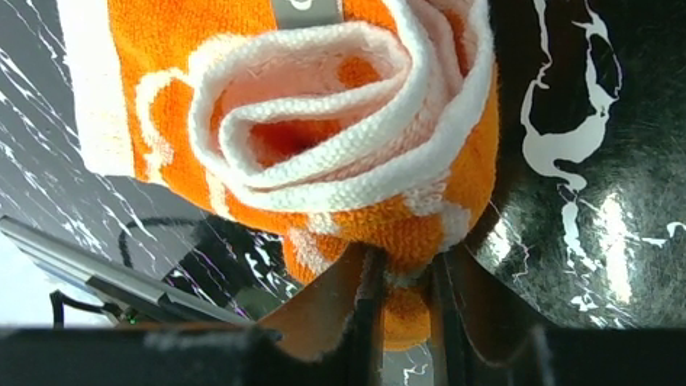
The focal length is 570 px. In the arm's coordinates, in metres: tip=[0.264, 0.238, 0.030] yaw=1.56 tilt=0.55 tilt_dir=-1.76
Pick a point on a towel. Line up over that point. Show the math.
Towel: pixel (398, 86)
Where the gripper would land: (448, 175)
Offset right in the image ≈ 0.001 m
Offset up in the image ≈ 0.050 m
Image right, in the arm's axes = (cos(yaw), sin(yaw)) = (cos(1.56), sin(1.56)) = (0.011, 1.000)
Image up, in the arm's axes = (-sin(yaw), cos(yaw)) = (-1.000, 0.011)
Move = offset right × image right + offset up × image up = 0.001 × (0.011, 1.000) + 0.050 × (-1.000, 0.011) = (-0.050, 0.002) m
Target = tip + move = (0.264, 0.238) + (-0.050, 0.002) = (0.214, 0.240) m
Distance to move = √((-0.050)² + 0.002²) = 0.050 m
Lined up to begin with (within 0.02 m)? 0.050 ≥ 0.02, so no
